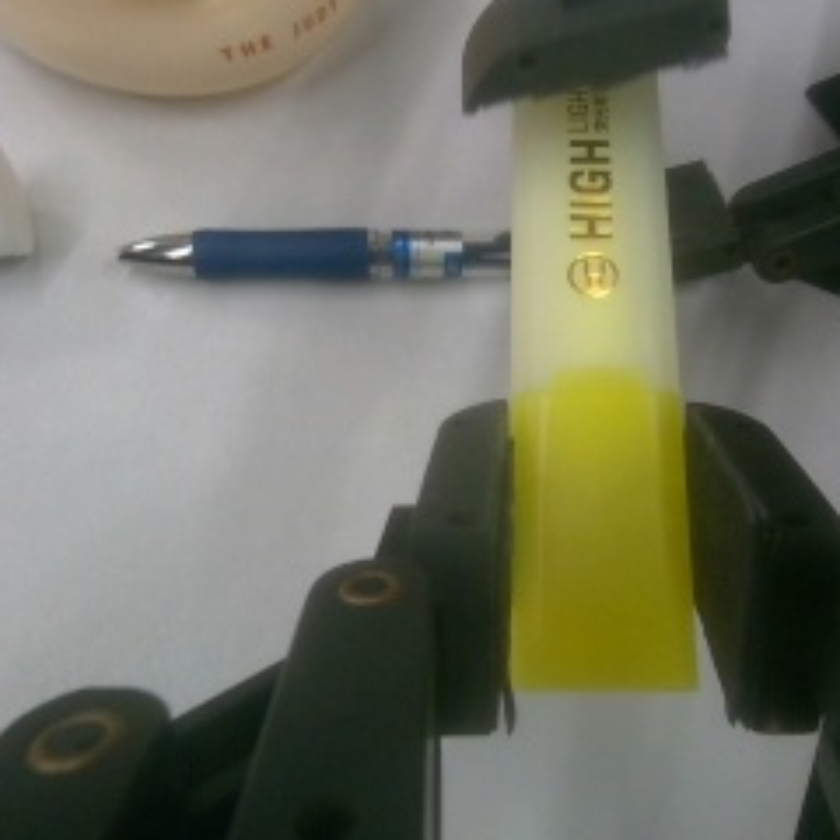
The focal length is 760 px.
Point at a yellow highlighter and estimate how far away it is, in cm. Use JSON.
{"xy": [600, 603], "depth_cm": 8.7}
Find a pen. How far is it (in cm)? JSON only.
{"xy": [330, 253], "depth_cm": 17.3}
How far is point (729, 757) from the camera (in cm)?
16.8
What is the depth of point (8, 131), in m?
0.176
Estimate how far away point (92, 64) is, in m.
0.170
